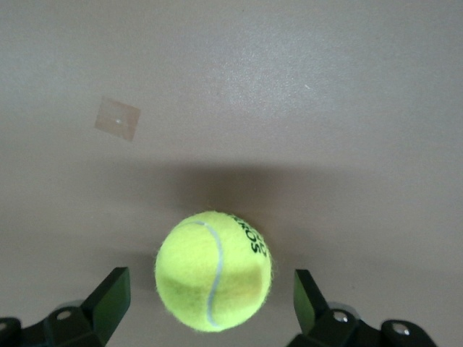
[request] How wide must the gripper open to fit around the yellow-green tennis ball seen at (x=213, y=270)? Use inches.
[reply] 2.6
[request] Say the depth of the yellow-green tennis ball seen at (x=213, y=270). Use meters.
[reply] 0.148
